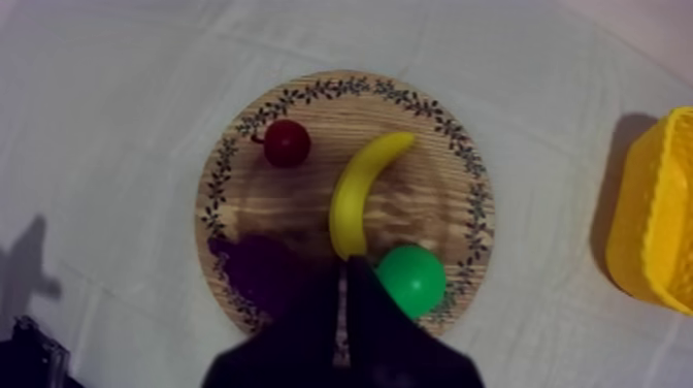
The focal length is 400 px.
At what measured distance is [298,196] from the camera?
0.404 meters

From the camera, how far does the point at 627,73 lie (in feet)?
1.411

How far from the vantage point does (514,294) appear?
1.291ft

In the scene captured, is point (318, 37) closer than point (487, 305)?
No

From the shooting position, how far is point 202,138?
41.1 centimetres

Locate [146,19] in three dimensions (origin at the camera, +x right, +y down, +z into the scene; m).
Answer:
(-0.274, -0.228, 0.430)

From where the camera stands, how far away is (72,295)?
0.387 m

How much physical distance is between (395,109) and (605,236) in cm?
28.6

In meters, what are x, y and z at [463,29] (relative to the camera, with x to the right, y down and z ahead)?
(0.123, -0.195, 0.430)

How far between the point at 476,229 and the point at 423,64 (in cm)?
18.8

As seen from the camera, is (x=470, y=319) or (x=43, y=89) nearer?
(x=470, y=319)

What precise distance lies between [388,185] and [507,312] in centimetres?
18.5

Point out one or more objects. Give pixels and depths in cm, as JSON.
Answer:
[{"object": "board", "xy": [463, 186], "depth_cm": 39.8}]

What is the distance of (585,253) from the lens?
0.400 meters

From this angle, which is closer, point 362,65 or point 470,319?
point 470,319

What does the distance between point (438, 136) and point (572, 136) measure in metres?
0.168

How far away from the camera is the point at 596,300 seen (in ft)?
1.290

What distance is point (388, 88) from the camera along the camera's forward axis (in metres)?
0.409
